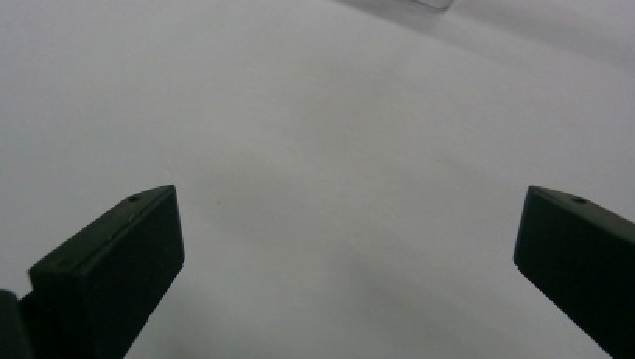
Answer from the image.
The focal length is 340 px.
If I'm looking through this camera, how far away is the point at [567, 350]? 0.138 m.
Which has the larger distance to the camera, the point at [520, 249] or the point at [162, 179]? The point at [162, 179].
Along the viewing direction, how far away is the point at [274, 238]? 0.162 m.
How far back from the lens is the point at [425, 286]? 0.150 m.
